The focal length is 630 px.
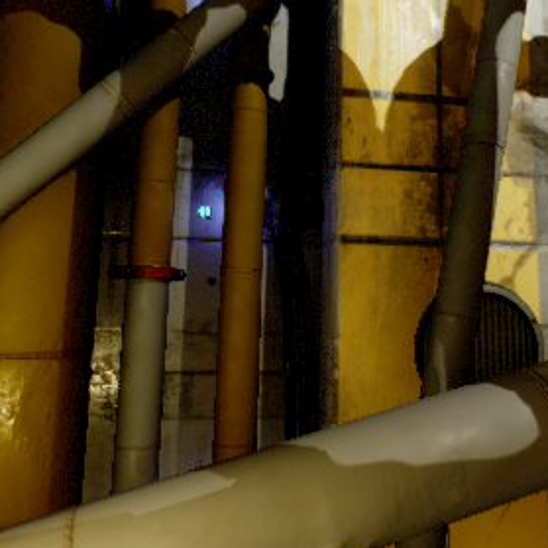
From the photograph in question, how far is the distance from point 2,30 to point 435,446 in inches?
120

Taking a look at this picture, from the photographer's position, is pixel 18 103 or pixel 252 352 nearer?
pixel 18 103

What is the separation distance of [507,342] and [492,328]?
13 centimetres

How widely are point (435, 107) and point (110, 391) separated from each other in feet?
8.90

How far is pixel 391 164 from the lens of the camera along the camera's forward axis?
387 cm

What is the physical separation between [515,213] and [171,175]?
220cm

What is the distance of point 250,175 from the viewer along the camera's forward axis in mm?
3806

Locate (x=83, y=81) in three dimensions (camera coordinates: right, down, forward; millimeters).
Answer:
(-1061, -1099, 3506)

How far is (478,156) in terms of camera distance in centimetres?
346

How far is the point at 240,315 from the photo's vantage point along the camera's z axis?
12.4 ft

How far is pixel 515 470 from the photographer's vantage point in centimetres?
263

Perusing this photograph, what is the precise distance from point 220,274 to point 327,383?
0.94 meters

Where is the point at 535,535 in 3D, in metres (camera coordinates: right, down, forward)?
(1.58, 1.53, 3.90)

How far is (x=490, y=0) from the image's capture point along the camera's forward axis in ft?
11.6

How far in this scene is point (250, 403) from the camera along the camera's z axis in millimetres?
3789

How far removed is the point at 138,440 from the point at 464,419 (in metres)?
1.86

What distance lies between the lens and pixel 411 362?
384cm

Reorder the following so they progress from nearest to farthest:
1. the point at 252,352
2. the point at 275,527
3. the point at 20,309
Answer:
the point at 275,527
the point at 20,309
the point at 252,352

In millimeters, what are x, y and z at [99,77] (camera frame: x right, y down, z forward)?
(-1004, -1155, 3605)

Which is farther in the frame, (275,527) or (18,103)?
(18,103)

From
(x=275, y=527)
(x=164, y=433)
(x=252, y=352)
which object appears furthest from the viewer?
(x=164, y=433)

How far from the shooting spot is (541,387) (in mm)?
2745

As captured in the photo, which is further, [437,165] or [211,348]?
[211,348]
